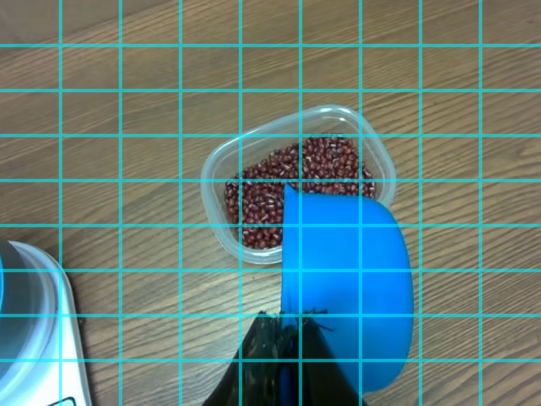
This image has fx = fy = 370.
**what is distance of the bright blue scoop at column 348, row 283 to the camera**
9.9 cm

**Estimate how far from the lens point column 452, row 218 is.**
35.9 cm

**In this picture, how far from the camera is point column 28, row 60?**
47.0 cm

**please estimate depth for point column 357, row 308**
9.6 cm

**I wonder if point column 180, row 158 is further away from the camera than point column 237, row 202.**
yes

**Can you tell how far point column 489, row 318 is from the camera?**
32.2 cm

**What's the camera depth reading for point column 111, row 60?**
46.2 cm

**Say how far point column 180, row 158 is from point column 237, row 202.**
10.4 cm

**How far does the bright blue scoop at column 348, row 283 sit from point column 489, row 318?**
30.0 cm

